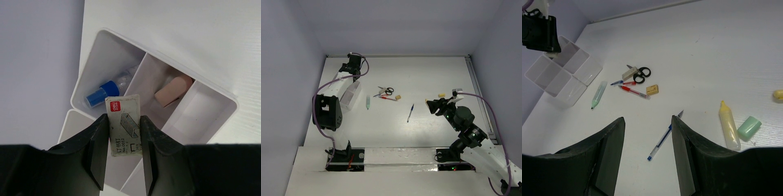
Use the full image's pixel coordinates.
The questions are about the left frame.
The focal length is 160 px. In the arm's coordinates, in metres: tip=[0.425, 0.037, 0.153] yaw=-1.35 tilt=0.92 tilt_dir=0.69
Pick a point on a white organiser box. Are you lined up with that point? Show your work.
White organiser box: pixel (200, 111)
Spot straight below the gripper: (125, 117)
Offset right in the image ≈ 0.049 m
Offset up in the image ≈ -0.010 m, after correcting for the viewing angle (in raw pixels, the point is above the landing spot)
Image right, in the arm's axes = (cos(yaw), sin(yaw)) = (cos(-1.35), sin(-1.35)) = (0.219, -0.976)
Image up, in the arm's axes = (-sin(yaw), cos(yaw)) = (0.976, 0.219)
Move = offset right * image right + offset up * image up = 0.049 * (0.219, -0.976) + (-0.010) * (0.976, 0.219) = (0.001, -0.050) m
Goal = tip + move = (0.425, 0.037) + (0.001, -0.050) = (0.426, -0.013) m
Length of the move = sqrt(0.001^2 + (-0.050)^2) = 0.050 m
Lined up (within 0.02 m)? 0.050 >= 0.02, so no
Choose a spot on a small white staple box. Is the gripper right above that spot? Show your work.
Small white staple box: pixel (122, 109)
Spot straight below the gripper: (125, 117)
Offset right in the image ≈ 0.005 m
Offset up in the image ≈ 0.010 m
Image right, in the arm's axes = (cos(yaw), sin(yaw)) = (cos(-1.35), sin(-1.35)) = (0.219, -0.976)
Image up, in the arm's axes = (-sin(yaw), cos(yaw)) = (0.976, 0.219)
Move = offset right * image right + offset up * image up = 0.005 * (0.219, -0.976) + 0.010 * (0.976, 0.219) = (0.011, -0.003) m
Goal = tip + move = (0.425, 0.037) + (0.011, -0.003) = (0.436, 0.034) m
Length of the move = sqrt(0.011^2 + (-0.003)^2) = 0.011 m
Lined up (within 0.02 m)? 0.011 < 0.02, so yes
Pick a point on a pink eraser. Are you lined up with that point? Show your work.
Pink eraser: pixel (173, 91)
Spot straight below the gripper: (125, 117)
Offset right in the image ≈ 0.021 m
Offset up in the image ≈ 0.022 m
Image right, in the arm's axes = (cos(yaw), sin(yaw)) = (cos(-1.35), sin(-1.35)) = (0.219, -0.976)
Image up, in the arm's axes = (-sin(yaw), cos(yaw)) = (0.976, 0.219)
Move = offset right * image right + offset up * image up = 0.021 * (0.219, -0.976) + 0.022 * (0.976, 0.219) = (0.026, -0.016) m
Goal = tip + move = (0.425, 0.037) + (0.026, -0.016) = (0.451, 0.021) m
Length of the move = sqrt(0.026^2 + (-0.016)^2) = 0.031 m
Lined up (within 0.02 m)? 0.031 >= 0.02, so no
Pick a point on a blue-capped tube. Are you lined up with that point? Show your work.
Blue-capped tube: pixel (104, 92)
Spot straight below the gripper: (125, 117)
Offset right in the image ≈ -0.049 m
Offset up in the image ≈ 0.021 m
Image right, in the arm's axes = (cos(yaw), sin(yaw)) = (cos(-1.35), sin(-1.35)) = (0.219, -0.976)
Image up, in the arm's axes = (-sin(yaw), cos(yaw)) = (0.976, 0.219)
Move = offset right * image right + offset up * image up = -0.049 * (0.219, -0.976) + 0.021 * (0.976, 0.219) = (0.010, 0.052) m
Goal = tip + move = (0.425, 0.037) + (0.010, 0.052) = (0.435, 0.089) m
Length of the move = sqrt(0.010^2 + 0.052^2) = 0.053 m
Lined up (within 0.02 m)? 0.053 >= 0.02, so no
